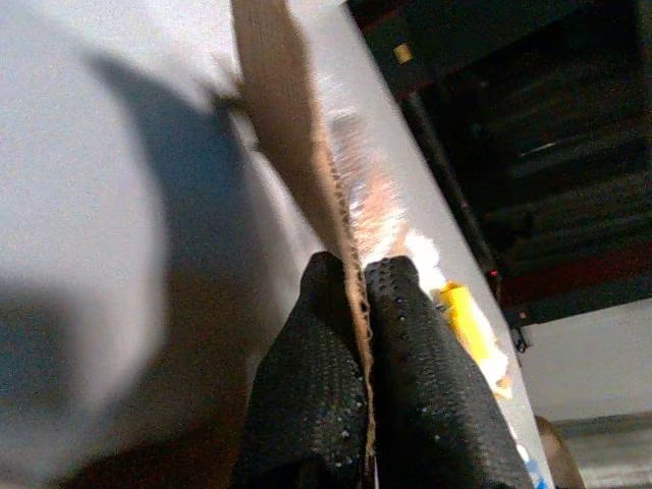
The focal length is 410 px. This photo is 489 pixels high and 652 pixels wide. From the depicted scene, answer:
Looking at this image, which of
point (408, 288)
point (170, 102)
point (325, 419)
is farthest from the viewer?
point (170, 102)

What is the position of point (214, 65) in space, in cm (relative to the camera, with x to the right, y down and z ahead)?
(-5.3, -8.7, 20.4)

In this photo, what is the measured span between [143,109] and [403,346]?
0.129 metres

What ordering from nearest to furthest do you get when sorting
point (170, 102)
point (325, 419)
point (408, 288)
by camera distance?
point (325, 419) → point (408, 288) → point (170, 102)

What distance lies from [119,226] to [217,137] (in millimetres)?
81

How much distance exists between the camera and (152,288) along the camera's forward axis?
0.380 feet

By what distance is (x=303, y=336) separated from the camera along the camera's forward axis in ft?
0.217

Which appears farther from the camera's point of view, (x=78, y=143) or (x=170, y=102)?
(x=170, y=102)

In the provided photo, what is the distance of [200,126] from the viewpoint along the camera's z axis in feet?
0.573

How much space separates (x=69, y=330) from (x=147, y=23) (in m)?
0.133

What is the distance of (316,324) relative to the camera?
68 millimetres

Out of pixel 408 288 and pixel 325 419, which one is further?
pixel 408 288

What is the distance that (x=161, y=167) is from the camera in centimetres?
14.3

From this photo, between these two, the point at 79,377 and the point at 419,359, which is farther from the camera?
the point at 79,377

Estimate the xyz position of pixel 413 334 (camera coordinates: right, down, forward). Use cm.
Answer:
(1.5, 1.5, 6.6)

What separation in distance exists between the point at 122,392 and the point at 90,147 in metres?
0.070

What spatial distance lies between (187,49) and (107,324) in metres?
0.139

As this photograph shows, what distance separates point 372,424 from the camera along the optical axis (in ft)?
0.210

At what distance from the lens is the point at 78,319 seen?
0.095 m

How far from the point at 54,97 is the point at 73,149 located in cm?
1.6

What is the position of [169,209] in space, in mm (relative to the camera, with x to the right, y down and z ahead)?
(-51, -10, 137)

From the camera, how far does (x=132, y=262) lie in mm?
114

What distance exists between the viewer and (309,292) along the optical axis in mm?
77
